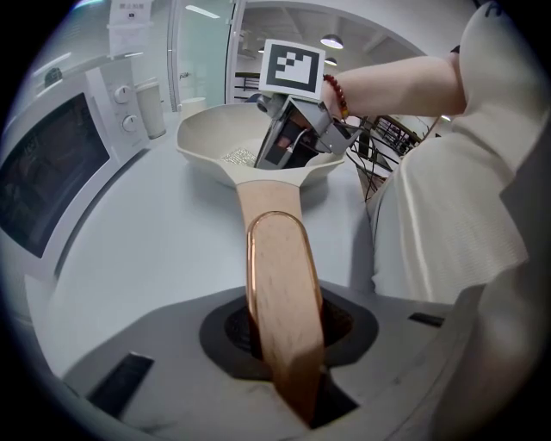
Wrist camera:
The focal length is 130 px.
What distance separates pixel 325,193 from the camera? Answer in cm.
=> Roughly 26 cm from the viewpoint.
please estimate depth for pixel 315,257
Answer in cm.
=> Estimated at 18 cm.
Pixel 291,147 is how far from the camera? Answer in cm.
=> Close to 15 cm.
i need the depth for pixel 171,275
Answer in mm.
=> 128 mm, roughly.
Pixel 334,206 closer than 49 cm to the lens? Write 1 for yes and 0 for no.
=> 1
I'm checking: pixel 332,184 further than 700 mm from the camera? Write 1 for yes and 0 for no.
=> 0
